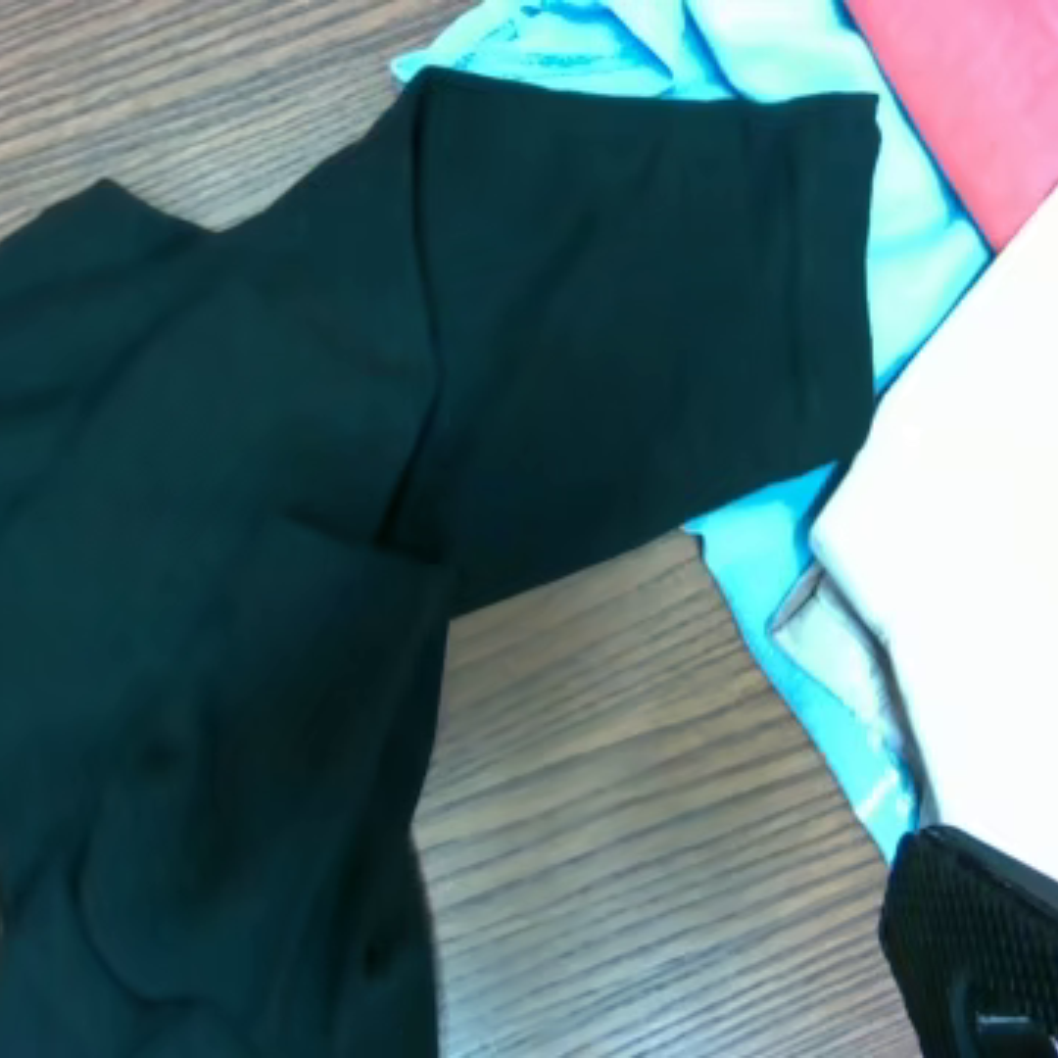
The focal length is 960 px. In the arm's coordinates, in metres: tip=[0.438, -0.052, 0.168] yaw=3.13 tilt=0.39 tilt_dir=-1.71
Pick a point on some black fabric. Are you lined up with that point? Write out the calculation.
Black fabric: pixel (33, 589)
Going straight down, the gripper lands at: (411, 626)
Gap right in the picture ≈ -0.103 m
Gap up in the picture ≈ 0.009 m
Picture right, in the arm's axes = (cos(yaw), sin(yaw)) = (cos(3.13), sin(3.13)) = (-1.000, 0.012)
Picture up, in the arm's axes = (-sin(yaw), cos(yaw)) = (-0.012, -1.000)
Move = gap right × picture right + gap up × picture up = -0.103 × (-1.000, 0.012) + 0.009 × (-0.012, -1.000) = (0.103, -0.010) m
Target = tip + move = (0.438, -0.052) + (0.103, -0.010) = (0.541, -0.062) m
Length of the move = √(0.103² + (-0.010)²) = 0.103 m
Lined up (within 0.02 m)? 0.103 ≥ 0.02, so no
